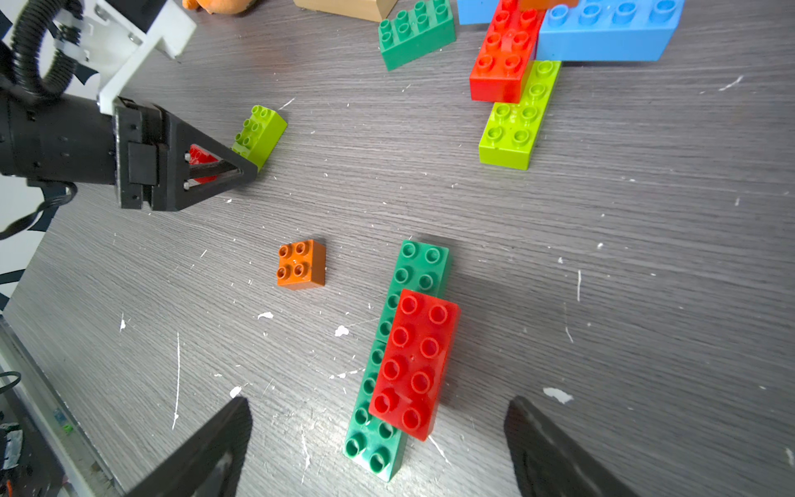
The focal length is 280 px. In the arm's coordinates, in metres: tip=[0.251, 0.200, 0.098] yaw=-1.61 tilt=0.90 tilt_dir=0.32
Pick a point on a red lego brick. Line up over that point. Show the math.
Red lego brick: pixel (404, 402)
Going straight down, the gripper lands at: (427, 395)
Gap right in the image ≈ -0.012 m
Gap up in the image ≈ -0.003 m
Image right, in the arm's axes = (cos(yaw), sin(yaw)) = (cos(-1.61), sin(-1.61)) = (-0.039, -0.999)
Image up, in the arm's axes = (-sin(yaw), cos(yaw)) = (0.999, -0.039)
Move = gap right × image right + gap up × image up = -0.012 × (-0.039, -0.999) + (-0.003) × (0.999, -0.039) = (-0.003, 0.012) m
Goal = tip + move = (0.251, 0.200) + (-0.003, 0.012) = (0.248, 0.212) m
Distance to move = √((-0.003)² + 0.012²) = 0.012 m
Lined up before the move (within 0.02 m)? 0.012 < 0.02, so yes
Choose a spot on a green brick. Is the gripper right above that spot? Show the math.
Green brick: pixel (514, 119)
Going straight down, the gripper lands at: (427, 395)
Gap right in the image ≈ 0.062 m
Gap up in the image ≈ 0.151 m
Image right, in the arm's axes = (cos(yaw), sin(yaw)) = (cos(-1.61), sin(-1.61)) = (-0.039, -0.999)
Image up, in the arm's axes = (-sin(yaw), cos(yaw)) = (0.999, -0.039)
Move = gap right × image right + gap up × image up = 0.062 × (-0.039, -0.999) + 0.151 × (0.999, -0.039) = (0.148, -0.068) m
Goal = tip + move = (0.251, 0.200) + (0.148, -0.068) = (0.399, 0.132) m
Distance to move = √(0.148² + (-0.068)²) = 0.163 m
Lined up (within 0.02 m)? 0.163 ≥ 0.02, so no
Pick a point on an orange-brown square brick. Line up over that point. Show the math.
Orange-brown square brick: pixel (302, 257)
Going straight down, the gripper lands at: (427, 395)
Gap right in the image ≈ -0.098 m
Gap up in the image ≈ 0.084 m
Image right, in the arm's axes = (cos(yaw), sin(yaw)) = (cos(-1.61), sin(-1.61)) = (-0.039, -0.999)
Image up, in the arm's axes = (-sin(yaw), cos(yaw)) = (0.999, -0.039)
Move = gap right × image right + gap up × image up = -0.098 × (-0.039, -0.999) + 0.084 × (0.999, -0.039) = (0.088, 0.095) m
Goal = tip + move = (0.251, 0.200) + (0.088, 0.095) = (0.339, 0.295) m
Distance to move = √(0.088² + 0.095²) = 0.129 m
Lined up before the move (within 0.02 m)? 0.129 ≥ 0.02, so no
